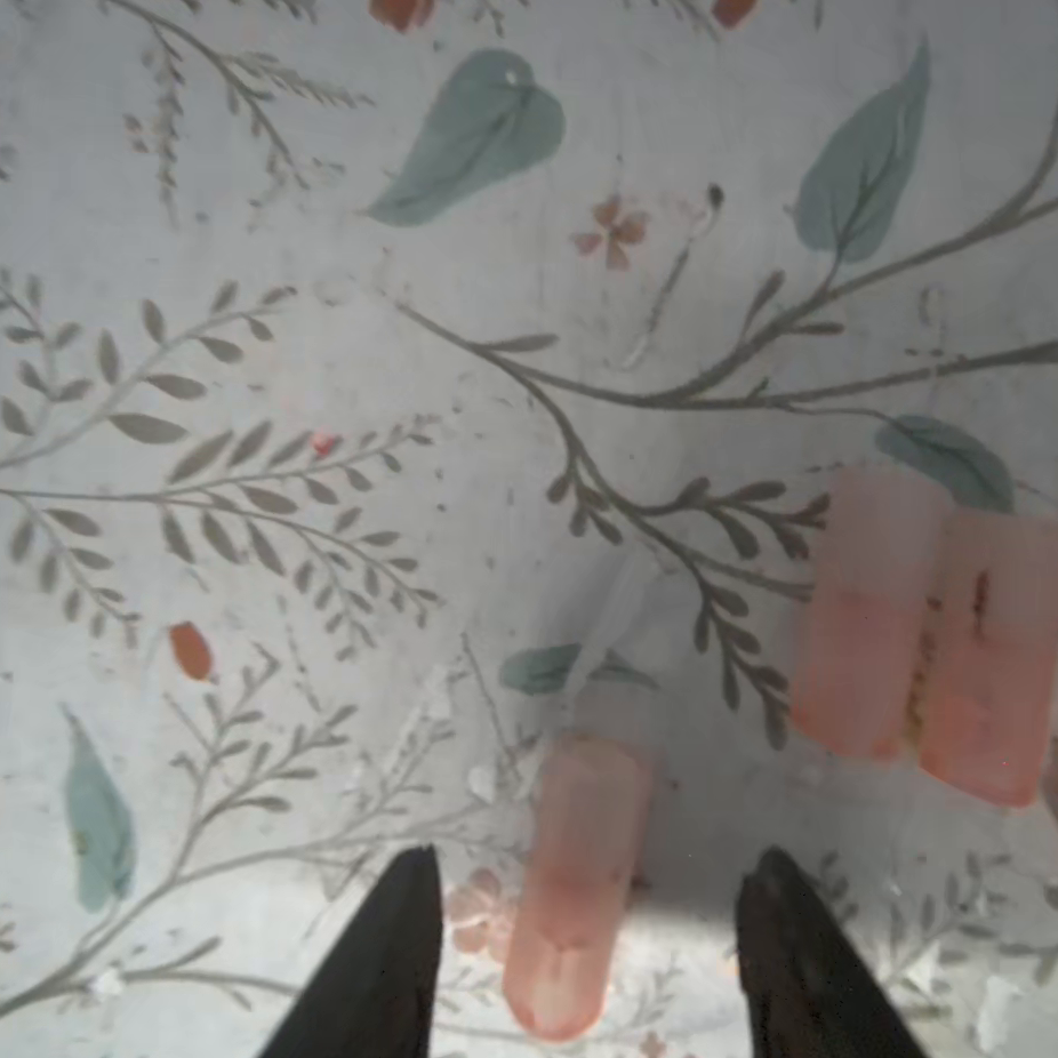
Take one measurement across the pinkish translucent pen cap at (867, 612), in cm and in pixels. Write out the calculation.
Real size ~ 1.5 cm
Edges: (811, 600), (923, 624)
Size in the image = sqrt((923 - 811)**2 + (624 - 600)**2) = 115 px
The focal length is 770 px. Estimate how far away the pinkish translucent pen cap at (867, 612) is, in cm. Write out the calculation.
Depth = focal length * real size / size in the image = 770 * 1.5 / 115 = 10.0 cm
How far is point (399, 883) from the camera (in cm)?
8.4
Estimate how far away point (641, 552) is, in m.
0.118
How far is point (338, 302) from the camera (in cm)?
12.3
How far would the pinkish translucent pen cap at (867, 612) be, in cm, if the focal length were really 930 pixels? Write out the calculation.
Depth = focal length * real size / size in the image = 930 * 1.5 / 115 = 12.1 cm
